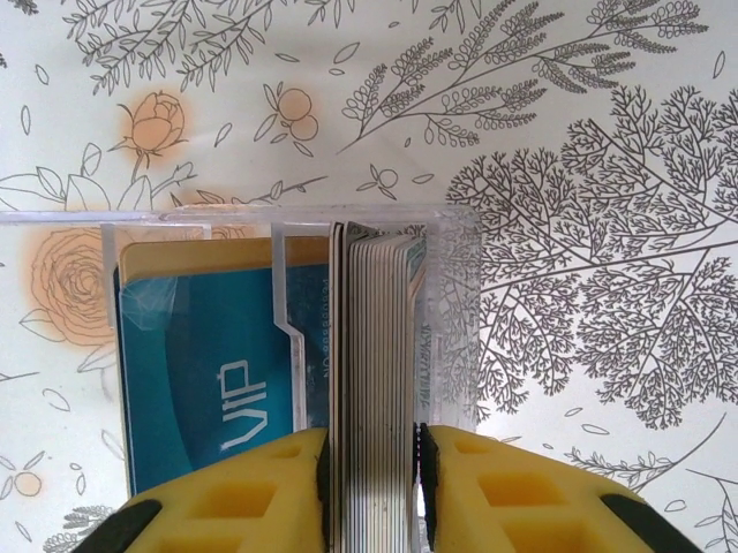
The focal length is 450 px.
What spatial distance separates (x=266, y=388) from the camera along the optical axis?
101mm

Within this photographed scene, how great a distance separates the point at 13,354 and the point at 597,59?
0.700 ft

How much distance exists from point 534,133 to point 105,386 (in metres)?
0.164

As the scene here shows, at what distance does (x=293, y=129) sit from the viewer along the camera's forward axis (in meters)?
0.140

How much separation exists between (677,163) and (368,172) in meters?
0.094

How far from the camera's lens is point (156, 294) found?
0.088 m

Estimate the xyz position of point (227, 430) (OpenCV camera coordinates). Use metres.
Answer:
(-0.031, 0.034, 0.097)

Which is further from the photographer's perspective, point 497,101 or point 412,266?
point 497,101

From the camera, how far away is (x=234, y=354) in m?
0.097

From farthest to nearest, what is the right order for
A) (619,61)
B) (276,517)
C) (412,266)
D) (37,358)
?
(37,358)
(619,61)
(412,266)
(276,517)

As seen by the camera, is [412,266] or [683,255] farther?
[683,255]

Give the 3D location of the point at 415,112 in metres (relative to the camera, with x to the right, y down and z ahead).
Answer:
(0.013, -0.050, 0.138)

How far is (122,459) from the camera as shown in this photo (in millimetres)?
157

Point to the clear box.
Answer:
(461,300)

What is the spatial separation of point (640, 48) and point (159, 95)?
14.7 centimetres

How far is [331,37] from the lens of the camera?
136mm

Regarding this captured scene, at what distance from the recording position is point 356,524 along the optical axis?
8.8 centimetres

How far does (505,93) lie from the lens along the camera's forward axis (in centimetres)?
13.6
